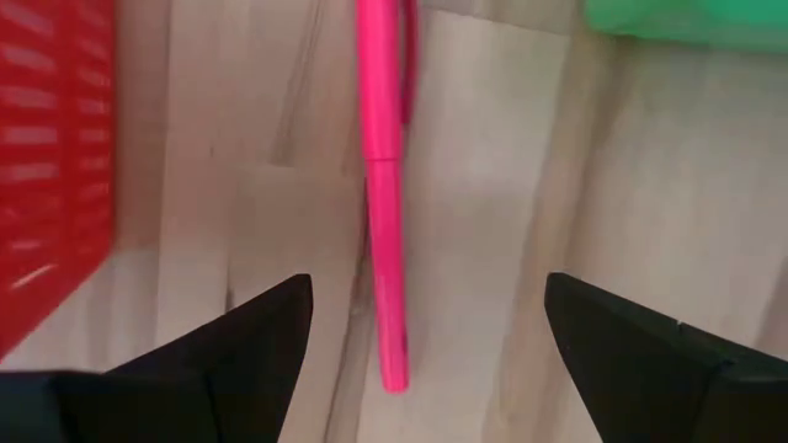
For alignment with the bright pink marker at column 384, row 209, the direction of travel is left.
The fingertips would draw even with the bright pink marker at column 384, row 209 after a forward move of 0.6 in.
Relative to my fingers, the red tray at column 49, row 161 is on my left.
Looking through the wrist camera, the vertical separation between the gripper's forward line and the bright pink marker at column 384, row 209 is 0.8 in up.
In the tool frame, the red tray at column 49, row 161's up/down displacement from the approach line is 1.5 in up.
